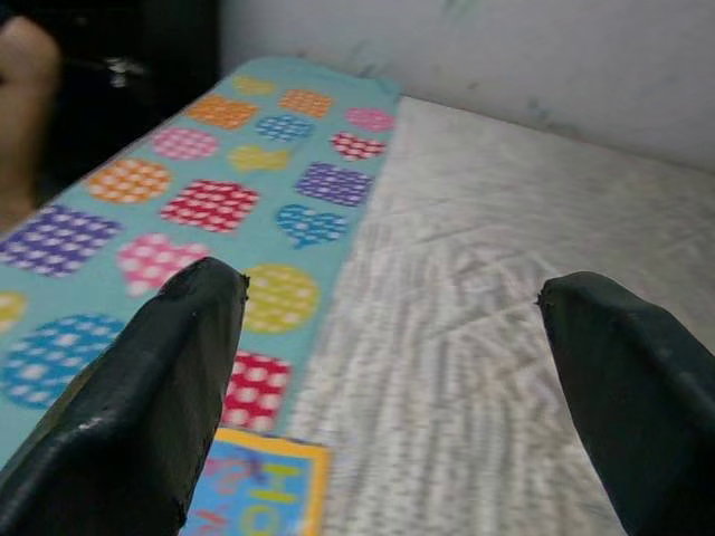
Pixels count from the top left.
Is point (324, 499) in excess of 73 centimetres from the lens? no
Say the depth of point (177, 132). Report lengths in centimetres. 92.8 centimetres
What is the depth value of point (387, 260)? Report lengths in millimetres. 742 millimetres
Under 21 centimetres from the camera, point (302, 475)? no
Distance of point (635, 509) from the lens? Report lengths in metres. 0.071 metres
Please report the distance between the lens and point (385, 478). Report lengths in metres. 0.473 metres
